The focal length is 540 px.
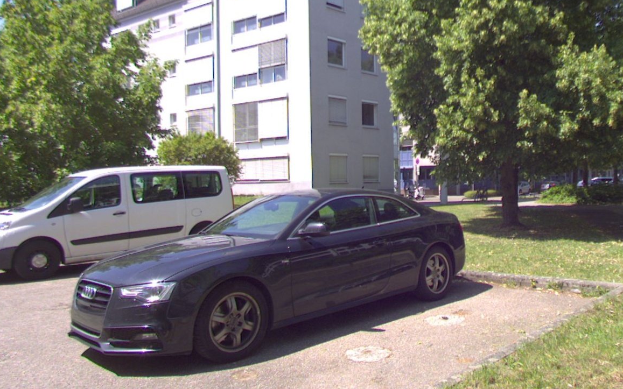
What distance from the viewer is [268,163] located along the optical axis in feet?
97.1

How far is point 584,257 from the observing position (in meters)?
8.78

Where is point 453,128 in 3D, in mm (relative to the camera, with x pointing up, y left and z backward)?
(1587, -3509, -12852)

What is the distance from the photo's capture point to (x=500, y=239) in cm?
1267

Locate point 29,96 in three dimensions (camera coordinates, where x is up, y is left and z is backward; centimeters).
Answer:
(313, 906, -1869)

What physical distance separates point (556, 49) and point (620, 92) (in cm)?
217

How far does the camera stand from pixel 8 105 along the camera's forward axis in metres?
16.4

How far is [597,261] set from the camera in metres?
8.40

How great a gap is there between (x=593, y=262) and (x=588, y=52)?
6537 millimetres

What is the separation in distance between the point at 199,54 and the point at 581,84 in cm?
2670

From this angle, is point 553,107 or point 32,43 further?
point 32,43

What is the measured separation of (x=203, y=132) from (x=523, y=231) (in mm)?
22983

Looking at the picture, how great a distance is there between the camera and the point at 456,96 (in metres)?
12.6

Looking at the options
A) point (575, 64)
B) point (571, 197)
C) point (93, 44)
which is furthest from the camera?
point (571, 197)

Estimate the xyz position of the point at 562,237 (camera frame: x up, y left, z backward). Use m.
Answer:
(-1.05, -6.28, -12.80)

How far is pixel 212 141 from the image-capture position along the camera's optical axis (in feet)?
87.5

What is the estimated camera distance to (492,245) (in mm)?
11112

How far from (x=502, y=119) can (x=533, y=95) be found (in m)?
1.28

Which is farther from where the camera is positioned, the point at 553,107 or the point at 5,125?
the point at 5,125

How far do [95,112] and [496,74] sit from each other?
12.5 m

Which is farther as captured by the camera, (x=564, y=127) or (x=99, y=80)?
(x=99, y=80)

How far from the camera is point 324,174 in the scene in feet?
92.9

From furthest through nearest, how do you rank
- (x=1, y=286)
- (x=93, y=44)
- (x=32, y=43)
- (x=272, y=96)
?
(x=272, y=96)
(x=93, y=44)
(x=32, y=43)
(x=1, y=286)
